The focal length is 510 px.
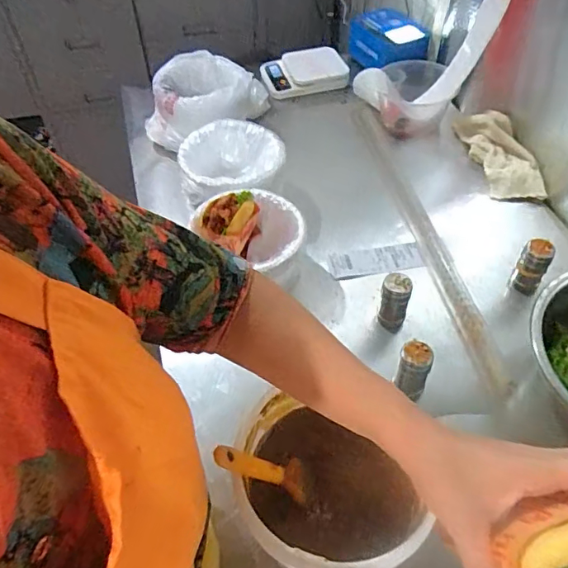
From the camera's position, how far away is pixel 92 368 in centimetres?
27.1

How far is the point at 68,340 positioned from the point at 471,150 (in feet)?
3.10

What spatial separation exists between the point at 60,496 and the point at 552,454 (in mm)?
298

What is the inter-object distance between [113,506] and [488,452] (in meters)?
0.24

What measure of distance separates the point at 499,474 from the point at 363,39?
1174mm

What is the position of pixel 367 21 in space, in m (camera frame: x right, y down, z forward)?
(0.203, -0.636, 1.229)

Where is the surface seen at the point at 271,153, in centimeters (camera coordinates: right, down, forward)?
(-2.3, -23.0, 89.5)

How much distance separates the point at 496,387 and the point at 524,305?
0.16 meters

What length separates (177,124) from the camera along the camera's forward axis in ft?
3.29

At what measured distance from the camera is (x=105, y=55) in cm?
147.3

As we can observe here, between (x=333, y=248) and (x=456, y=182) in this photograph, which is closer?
(x=333, y=248)

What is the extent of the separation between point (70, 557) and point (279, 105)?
1.09 meters

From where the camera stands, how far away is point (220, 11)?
1.40 metres

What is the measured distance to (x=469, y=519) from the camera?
32.0 centimetres

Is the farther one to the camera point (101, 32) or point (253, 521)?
point (101, 32)

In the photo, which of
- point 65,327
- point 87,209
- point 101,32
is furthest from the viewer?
point 101,32

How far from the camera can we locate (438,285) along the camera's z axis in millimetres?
805

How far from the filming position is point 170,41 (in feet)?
4.74

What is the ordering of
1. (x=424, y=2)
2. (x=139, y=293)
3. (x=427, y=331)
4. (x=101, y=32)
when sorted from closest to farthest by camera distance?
1. (x=139, y=293)
2. (x=427, y=331)
3. (x=424, y=2)
4. (x=101, y=32)

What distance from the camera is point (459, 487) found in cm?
33.1

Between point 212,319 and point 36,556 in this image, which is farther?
point 212,319

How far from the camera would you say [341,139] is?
1112 mm

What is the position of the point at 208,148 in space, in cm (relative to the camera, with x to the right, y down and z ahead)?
(-14.0, -25.2, 94.5)
